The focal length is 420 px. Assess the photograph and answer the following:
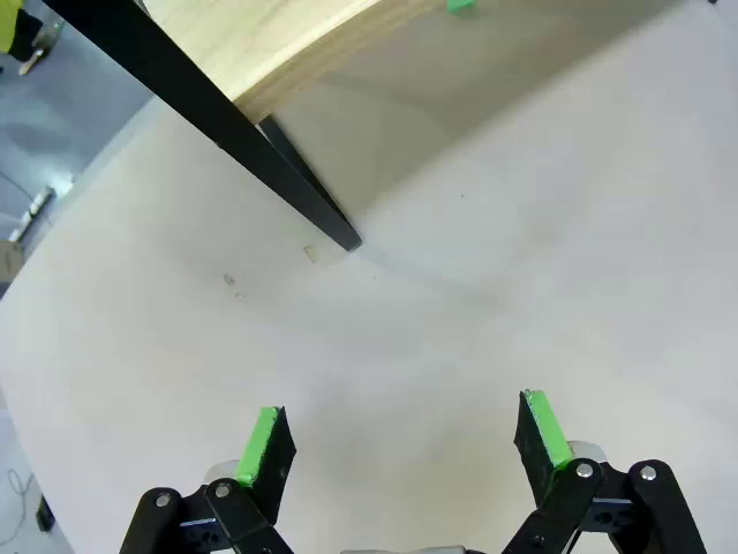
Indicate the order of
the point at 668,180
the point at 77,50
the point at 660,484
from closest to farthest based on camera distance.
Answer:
the point at 660,484 → the point at 668,180 → the point at 77,50

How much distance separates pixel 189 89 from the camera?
0.081 m

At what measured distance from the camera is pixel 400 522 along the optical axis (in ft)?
0.746

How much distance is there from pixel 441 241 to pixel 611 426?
153 mm

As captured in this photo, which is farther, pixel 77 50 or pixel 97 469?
pixel 77 50

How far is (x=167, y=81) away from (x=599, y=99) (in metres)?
0.266

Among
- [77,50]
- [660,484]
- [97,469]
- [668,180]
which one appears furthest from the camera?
[77,50]

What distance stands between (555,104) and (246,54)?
217mm

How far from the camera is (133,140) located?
30.4cm

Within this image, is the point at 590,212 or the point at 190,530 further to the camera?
the point at 590,212

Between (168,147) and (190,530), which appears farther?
(168,147)

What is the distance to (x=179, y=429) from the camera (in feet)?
0.859

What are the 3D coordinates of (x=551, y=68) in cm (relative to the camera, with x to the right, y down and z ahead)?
(12.3, -14.8, 24.4)

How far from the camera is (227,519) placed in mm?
82

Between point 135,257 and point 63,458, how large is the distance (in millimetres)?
205

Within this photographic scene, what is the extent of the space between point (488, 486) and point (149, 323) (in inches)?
10.02

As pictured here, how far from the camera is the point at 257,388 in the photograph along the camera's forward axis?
0.834 ft

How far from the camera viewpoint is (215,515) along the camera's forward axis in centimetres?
8.5

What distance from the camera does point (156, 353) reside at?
272 mm

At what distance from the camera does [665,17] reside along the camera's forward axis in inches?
9.06

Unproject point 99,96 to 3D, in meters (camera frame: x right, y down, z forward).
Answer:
(-1.300, -0.891, 1.549)

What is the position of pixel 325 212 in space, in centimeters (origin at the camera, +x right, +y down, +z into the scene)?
(-2.1, -3.2, 18.5)

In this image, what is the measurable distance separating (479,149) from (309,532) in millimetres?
267
